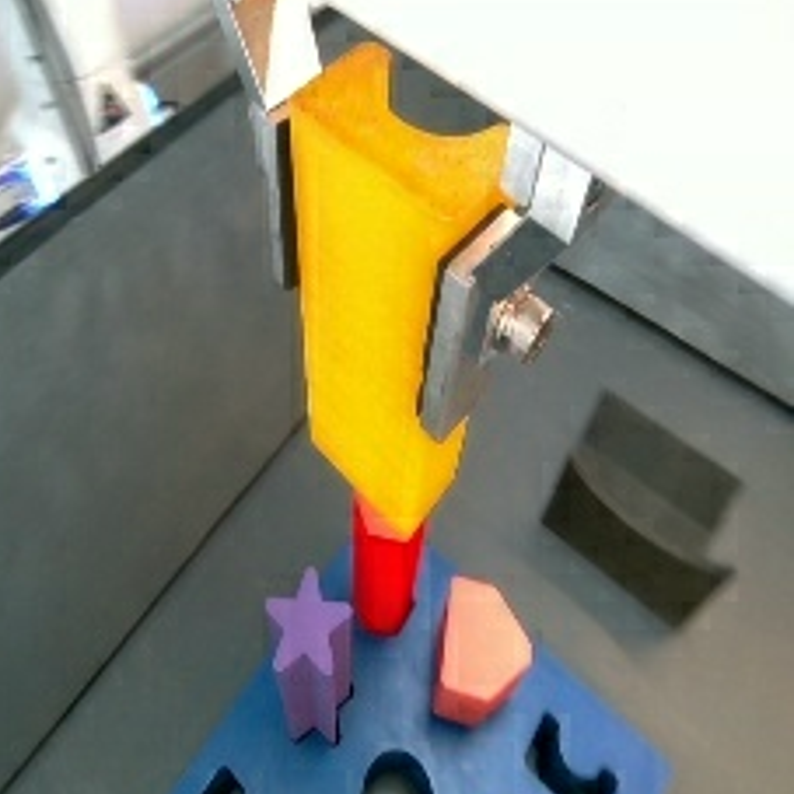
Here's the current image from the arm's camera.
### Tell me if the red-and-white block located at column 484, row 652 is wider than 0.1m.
No

